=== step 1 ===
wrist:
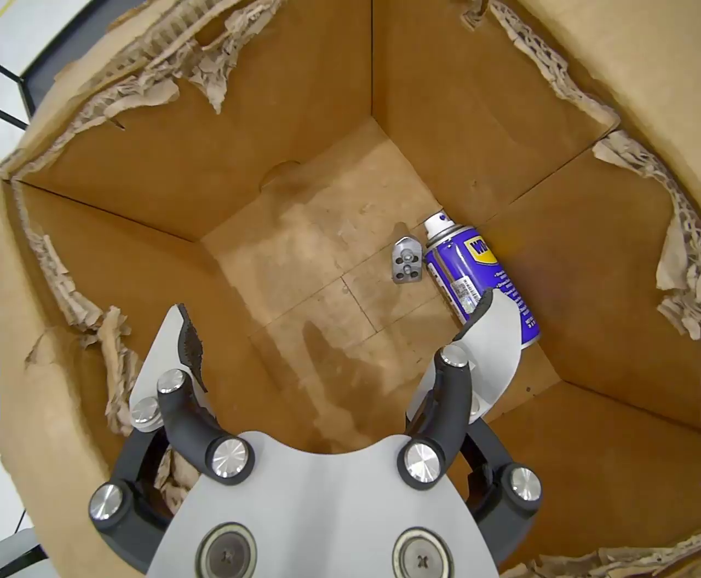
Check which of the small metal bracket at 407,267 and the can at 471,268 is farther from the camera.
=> The small metal bracket
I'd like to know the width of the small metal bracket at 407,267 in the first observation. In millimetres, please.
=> Approx. 25 millimetres
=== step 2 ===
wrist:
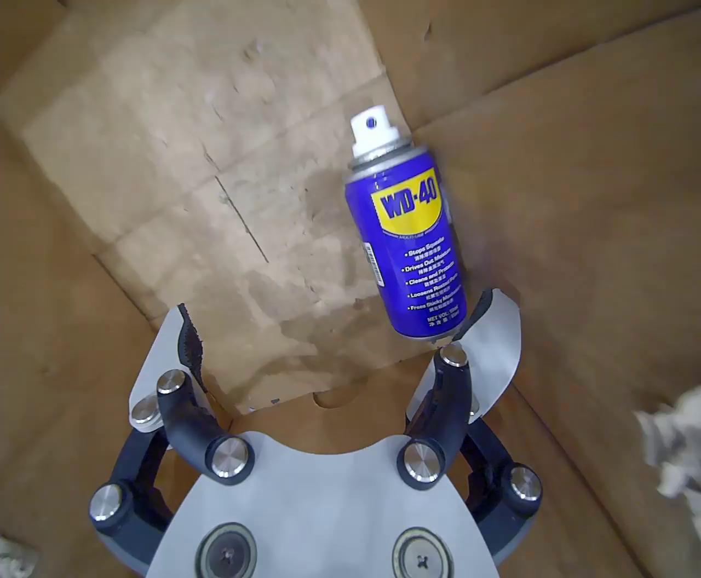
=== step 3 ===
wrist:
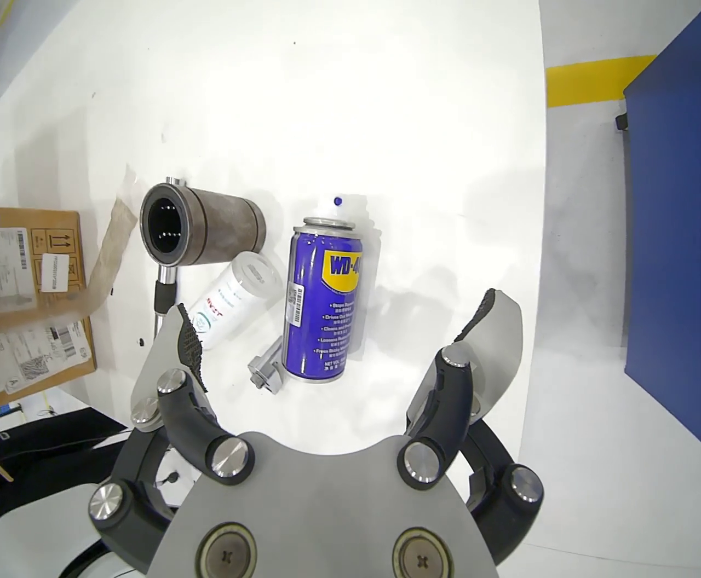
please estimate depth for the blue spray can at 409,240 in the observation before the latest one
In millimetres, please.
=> Approx. 120 millimetres
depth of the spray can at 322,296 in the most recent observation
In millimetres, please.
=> Approx. 152 millimetres
